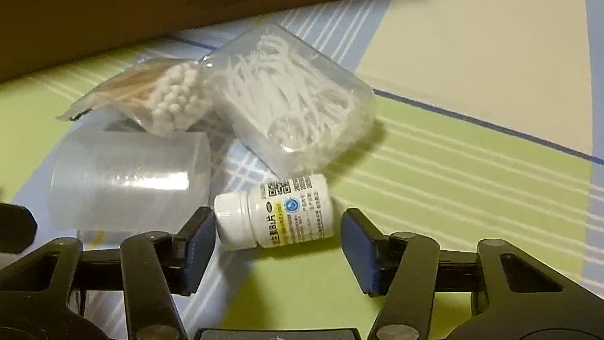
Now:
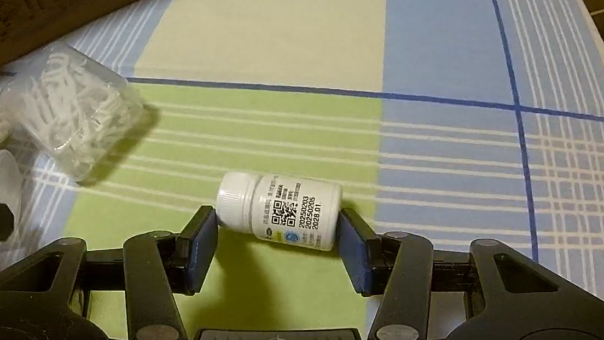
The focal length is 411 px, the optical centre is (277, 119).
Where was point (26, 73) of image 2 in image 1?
[230, 50]
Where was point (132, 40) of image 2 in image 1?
[346, 40]
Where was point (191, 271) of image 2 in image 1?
on the gripper
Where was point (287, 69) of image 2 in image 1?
[511, 112]
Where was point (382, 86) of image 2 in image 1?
[591, 149]
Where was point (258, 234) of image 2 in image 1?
hidden
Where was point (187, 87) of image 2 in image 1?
[414, 107]
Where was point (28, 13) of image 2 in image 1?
out of view
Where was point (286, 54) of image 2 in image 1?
[509, 96]
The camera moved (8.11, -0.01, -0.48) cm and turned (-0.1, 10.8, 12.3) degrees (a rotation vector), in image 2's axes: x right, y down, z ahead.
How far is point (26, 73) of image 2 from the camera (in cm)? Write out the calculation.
Same point in image 1: (230, 50)
Lens distortion: too large to triangulate
Depth by eye ≈ 22.2 cm
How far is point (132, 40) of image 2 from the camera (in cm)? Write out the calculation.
Same point in image 1: (346, 40)
Lens distortion: too large to triangulate
Depth by eye ≈ 25.9 cm
